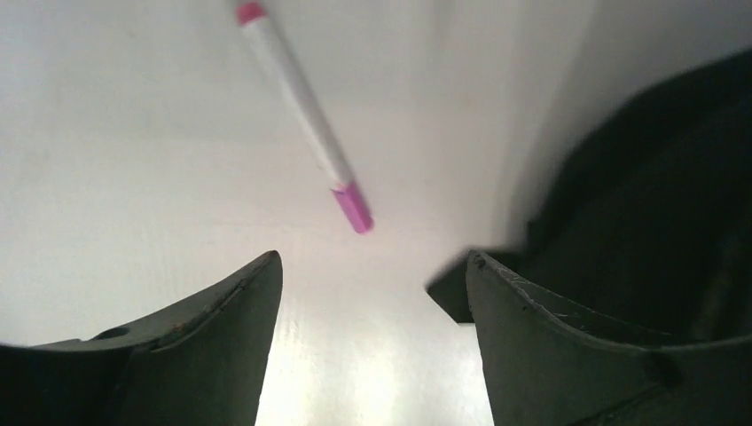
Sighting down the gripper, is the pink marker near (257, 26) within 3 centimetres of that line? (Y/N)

N

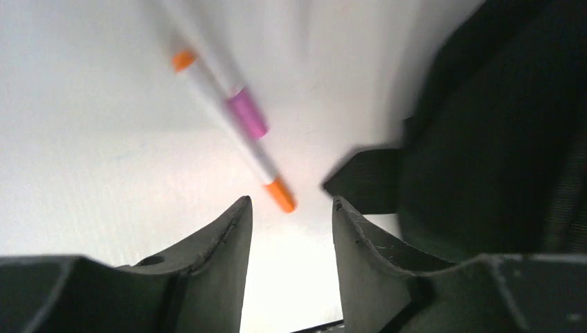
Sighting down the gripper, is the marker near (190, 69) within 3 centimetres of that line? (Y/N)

N

